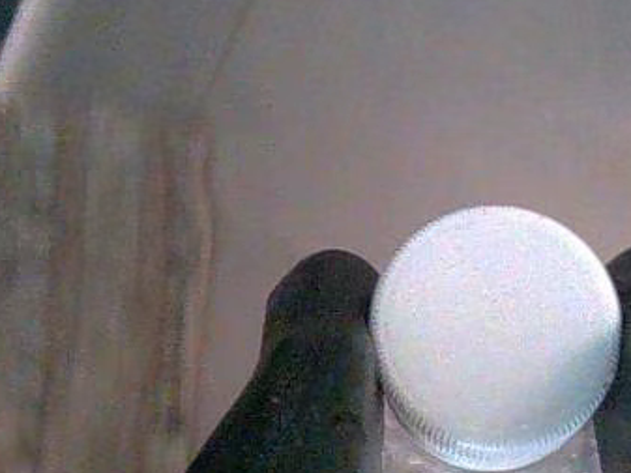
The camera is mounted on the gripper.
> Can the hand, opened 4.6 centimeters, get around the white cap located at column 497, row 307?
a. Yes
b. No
a
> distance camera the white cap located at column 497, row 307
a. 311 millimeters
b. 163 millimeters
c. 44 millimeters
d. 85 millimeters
d
